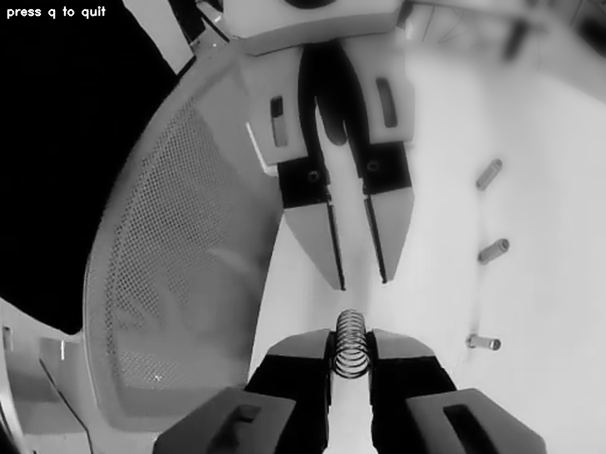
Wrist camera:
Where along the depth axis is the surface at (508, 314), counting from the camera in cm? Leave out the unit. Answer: 22.0
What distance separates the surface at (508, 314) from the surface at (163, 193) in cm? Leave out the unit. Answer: 41.0
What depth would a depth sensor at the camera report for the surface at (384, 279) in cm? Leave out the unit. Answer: 12.5
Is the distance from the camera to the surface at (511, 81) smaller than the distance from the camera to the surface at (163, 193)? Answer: No.
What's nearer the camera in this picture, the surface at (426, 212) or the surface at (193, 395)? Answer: surface at (193, 395)
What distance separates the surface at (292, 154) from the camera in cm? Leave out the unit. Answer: 11.8
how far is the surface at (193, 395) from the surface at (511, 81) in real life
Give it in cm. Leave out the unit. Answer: 72.6
